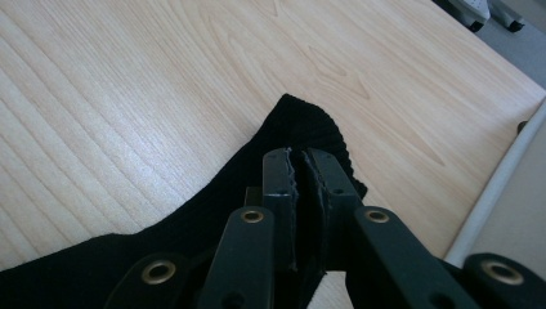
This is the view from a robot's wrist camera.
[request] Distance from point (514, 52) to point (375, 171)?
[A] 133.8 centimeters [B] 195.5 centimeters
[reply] B
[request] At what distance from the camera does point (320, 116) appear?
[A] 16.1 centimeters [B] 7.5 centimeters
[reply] A
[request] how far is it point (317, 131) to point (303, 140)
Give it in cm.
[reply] 1.2 centimeters.
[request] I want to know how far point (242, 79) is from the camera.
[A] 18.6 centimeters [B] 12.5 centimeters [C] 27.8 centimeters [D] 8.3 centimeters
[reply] A
